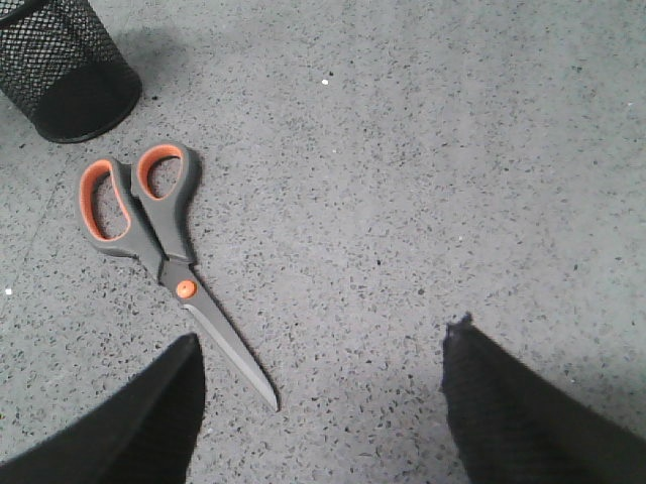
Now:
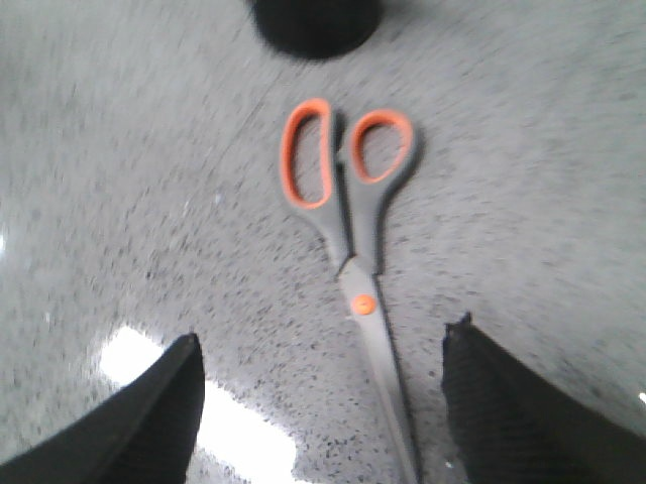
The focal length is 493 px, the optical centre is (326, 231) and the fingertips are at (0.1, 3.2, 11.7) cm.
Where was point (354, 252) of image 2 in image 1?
[166, 254]
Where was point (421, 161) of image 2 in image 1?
[202, 173]
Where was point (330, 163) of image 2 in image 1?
[125, 198]
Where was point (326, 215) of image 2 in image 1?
[133, 237]
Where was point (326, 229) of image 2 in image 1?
[136, 248]
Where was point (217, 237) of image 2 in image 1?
[45, 305]
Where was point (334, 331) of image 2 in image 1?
[171, 325]
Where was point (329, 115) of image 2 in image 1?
[114, 165]
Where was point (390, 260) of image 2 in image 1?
[201, 251]
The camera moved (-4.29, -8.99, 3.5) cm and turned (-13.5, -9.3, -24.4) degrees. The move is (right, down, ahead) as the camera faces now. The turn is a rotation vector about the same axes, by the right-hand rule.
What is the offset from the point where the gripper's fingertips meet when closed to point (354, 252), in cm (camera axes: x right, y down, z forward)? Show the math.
Same point in image 1: (166, 254)
Lens distortion: small
Without the rotation = (166, 254) rotated by (13.5, 9.3, 24.4) degrees = (274, 90)
Shift in y = 90 - 252 = -162 px
Pixels from centre = 90 - 231 = -141 px
Depth = (focal length · move down - pixels from centre · move ahead) / shift = (493 · (-8.99) - (-141) · 3.5) / (-162) = (-4432.07 - (-493.5)) / (-162) = -3938.57 / (-162) = 24.3 cm
Right of the camera = (x - centre x) · depth / focal length = (354 - 326) · 24.3 / 493 = 1.4 cm
Down from the camera = (y - centre y) · depth / focal length = (252 - 231) · 24.3 / 493 = 1.0 cm
Offset = (right, down, depth) - fingertips = (1.4, 1.0, 24.3) - (0.1, 3.2, 11.7) = (1.3, -2.2, 12.6) cm
If I closed now, would that point be between the fingertips? no
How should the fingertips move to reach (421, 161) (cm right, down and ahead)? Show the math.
Same point in image 1: (202, 173)
Lens distortion: small
Without the rotation = (202, 173) rotated by (13.5, 9.3, 24.4) degrees = (338, 23)
Shift in y = 23 - 161 = -138 px
Pixels from centre = 23 - 231 = -208 px
Depth = (focal length · move down - pixels from centre · move ahead) / shift = (493 · (-8.99) - (-208) · 3.5) / (-138) = (-4432.07 - (-728)) / (-138) = -3704.07 / (-138) = 26.8 cm
Right of the camera = (x - centre x) · depth / focal length = (421 - 326) · 26.8 / 493 = 5.2 cm
Down from the camera = (y - centre y) · depth / focal length = (161 - 231) · 26.8 / 493 = -3.8 cm
Offset = (right, down, depth) - fingertips = (5.2, -3.8, 26.8) - (0.1, 3.2, 11.7) = (5.1, -7.0, 15.1) cm
If I closed now, would that point be between the fingertips? no
